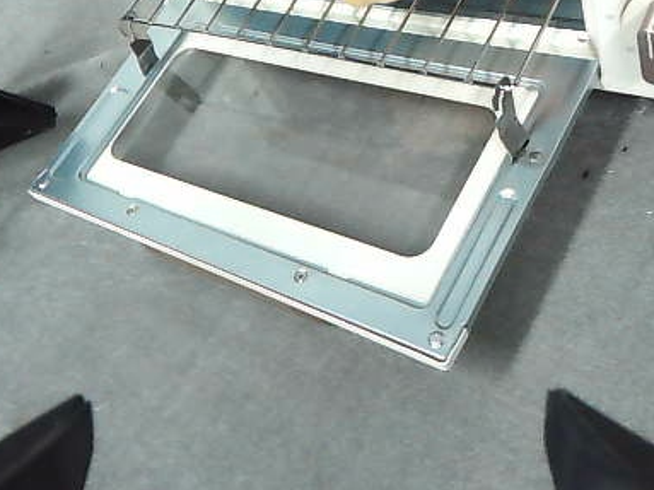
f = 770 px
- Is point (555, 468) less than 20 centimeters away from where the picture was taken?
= yes
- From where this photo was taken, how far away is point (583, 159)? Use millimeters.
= 385
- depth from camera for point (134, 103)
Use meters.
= 0.485
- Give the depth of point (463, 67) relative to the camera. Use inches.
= 15.7
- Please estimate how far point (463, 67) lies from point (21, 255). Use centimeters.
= 30.3
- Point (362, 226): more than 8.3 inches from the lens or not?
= yes
